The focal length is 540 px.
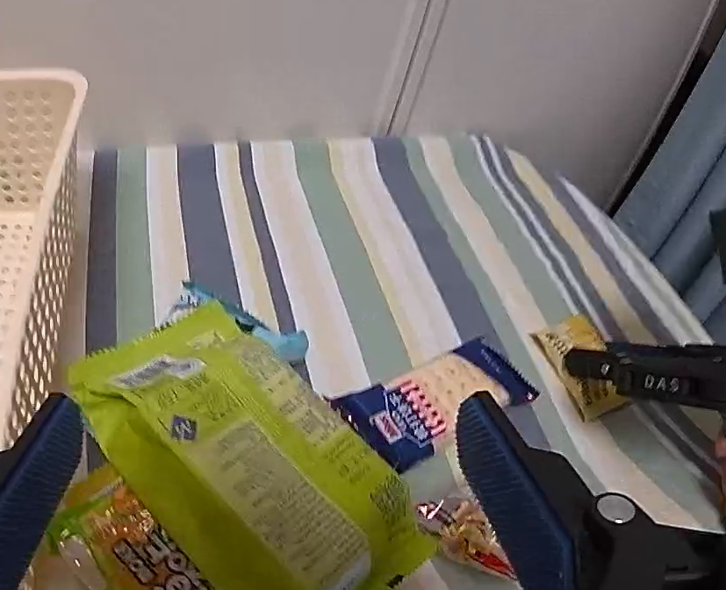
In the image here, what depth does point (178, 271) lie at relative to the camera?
0.331 meters

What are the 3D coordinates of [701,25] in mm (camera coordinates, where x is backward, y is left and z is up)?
(-535, -458, 325)

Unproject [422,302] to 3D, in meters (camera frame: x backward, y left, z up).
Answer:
(-0.376, -0.042, -0.005)

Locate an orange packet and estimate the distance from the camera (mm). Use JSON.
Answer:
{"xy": [140, 568], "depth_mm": 186}

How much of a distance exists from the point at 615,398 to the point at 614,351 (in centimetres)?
5.3

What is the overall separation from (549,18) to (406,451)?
0.416m

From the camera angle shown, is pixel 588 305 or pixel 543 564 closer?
pixel 543 564

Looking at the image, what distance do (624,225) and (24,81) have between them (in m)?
0.586

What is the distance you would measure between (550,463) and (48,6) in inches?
14.65

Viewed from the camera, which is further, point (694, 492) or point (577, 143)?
point (577, 143)

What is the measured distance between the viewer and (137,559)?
188 millimetres

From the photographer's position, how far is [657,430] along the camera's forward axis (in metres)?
0.343

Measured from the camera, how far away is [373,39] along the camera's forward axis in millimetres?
407

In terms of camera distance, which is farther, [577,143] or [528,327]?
[577,143]

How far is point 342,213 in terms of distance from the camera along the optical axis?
416 mm

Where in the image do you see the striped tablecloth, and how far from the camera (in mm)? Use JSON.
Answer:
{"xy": [359, 226], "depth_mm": 411}

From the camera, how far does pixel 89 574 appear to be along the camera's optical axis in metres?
0.181

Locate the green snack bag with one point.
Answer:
(254, 471)

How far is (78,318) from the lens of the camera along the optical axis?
284 mm

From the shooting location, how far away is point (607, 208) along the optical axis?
0.754 metres
